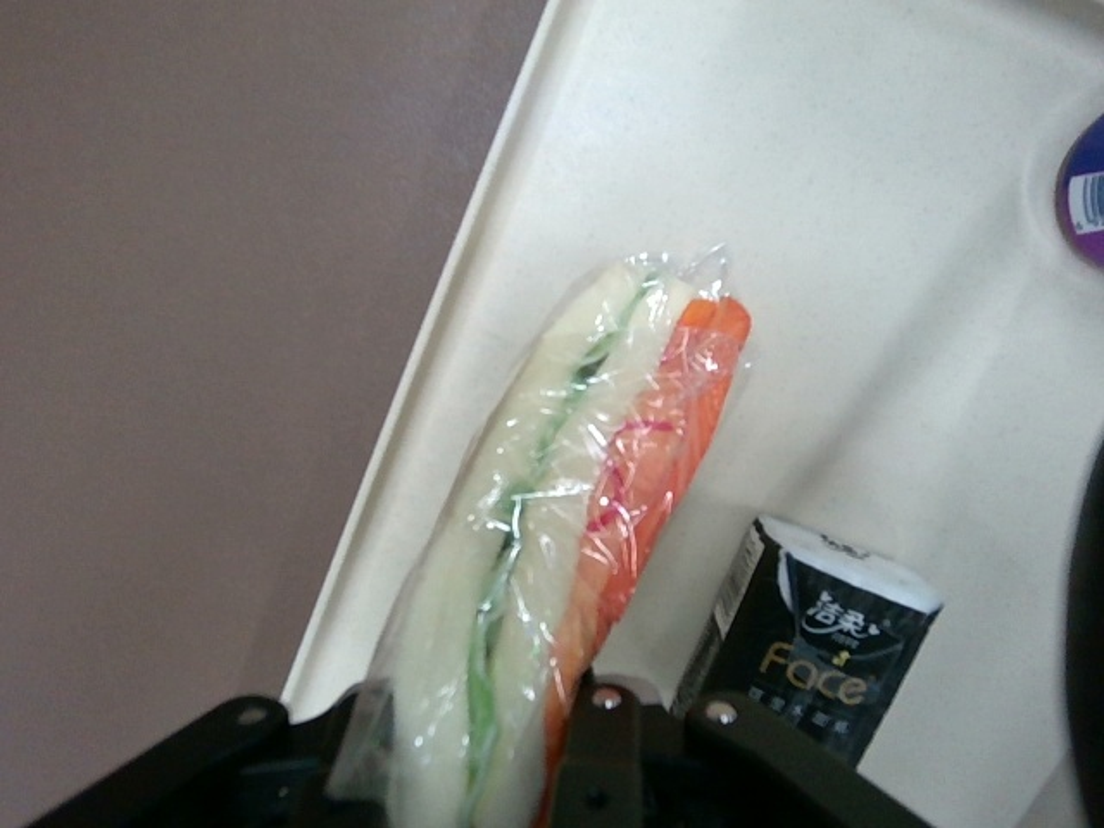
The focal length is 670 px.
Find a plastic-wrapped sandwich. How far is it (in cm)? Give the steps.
Location: (583, 457)
Endpoints: (453, 492), (637, 577)
Size in pixels = √((637 - 453)² + (577 - 492)²) = 203 px
Physical size ≈ 4.1 cm
Depth = focal length × physical size / size in pixels = 670 × 4.1 / 203 = 13.5 cm
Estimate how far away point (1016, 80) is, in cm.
18.2
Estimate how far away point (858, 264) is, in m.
0.194
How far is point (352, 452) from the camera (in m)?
0.218
